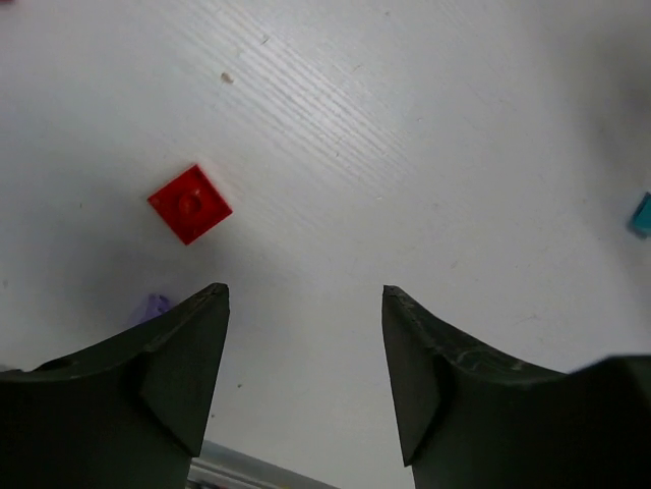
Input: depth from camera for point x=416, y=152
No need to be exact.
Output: about 262 mm
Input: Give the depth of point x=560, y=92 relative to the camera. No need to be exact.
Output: about 280 mm
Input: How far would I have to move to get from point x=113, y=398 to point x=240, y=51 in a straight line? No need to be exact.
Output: about 199 mm
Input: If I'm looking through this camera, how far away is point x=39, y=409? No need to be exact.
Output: about 52 mm
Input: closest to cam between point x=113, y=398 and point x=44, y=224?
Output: point x=113, y=398
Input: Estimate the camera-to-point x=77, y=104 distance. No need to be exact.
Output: about 202 mm
